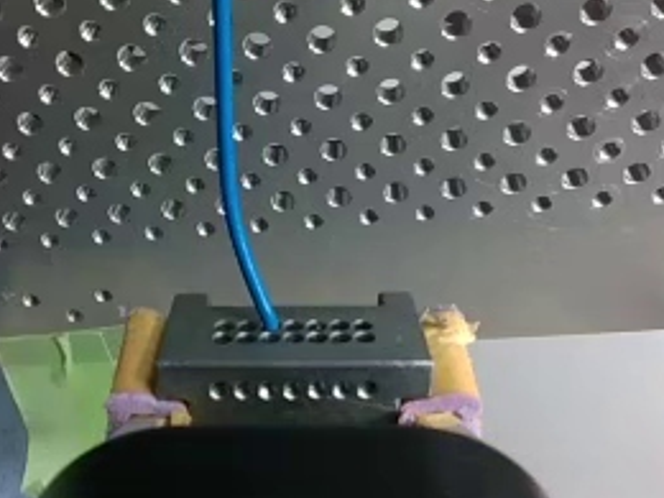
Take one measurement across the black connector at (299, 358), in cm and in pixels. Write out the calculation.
Actual span ≈ 3.6 cm
Edges: (159, 358), (427, 358)
Span in pixels = 427 - 159 = 268 px
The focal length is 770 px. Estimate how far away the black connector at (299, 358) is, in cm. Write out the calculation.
Distance = focal length * actual span / span in pixels = 770 * 3.6 / 268 = 10.3 cm
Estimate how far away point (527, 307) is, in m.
0.302
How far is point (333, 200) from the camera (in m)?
0.275
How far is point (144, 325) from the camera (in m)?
0.110
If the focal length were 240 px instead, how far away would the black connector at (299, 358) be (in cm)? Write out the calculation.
Distance = focal length * actual span / span in pixels = 240 * 3.6 / 268 = 3.2 cm
